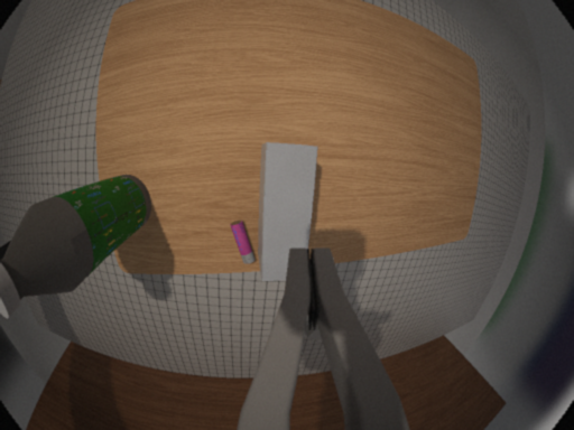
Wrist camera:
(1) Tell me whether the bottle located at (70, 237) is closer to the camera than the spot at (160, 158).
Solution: Yes.
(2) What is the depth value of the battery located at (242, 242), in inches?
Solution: 9.0 in.
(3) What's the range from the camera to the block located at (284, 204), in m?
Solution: 0.177 m.
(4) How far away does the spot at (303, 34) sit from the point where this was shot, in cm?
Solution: 18.1 cm.
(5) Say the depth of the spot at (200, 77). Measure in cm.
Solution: 18.0 cm.
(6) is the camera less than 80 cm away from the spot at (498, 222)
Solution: Yes.
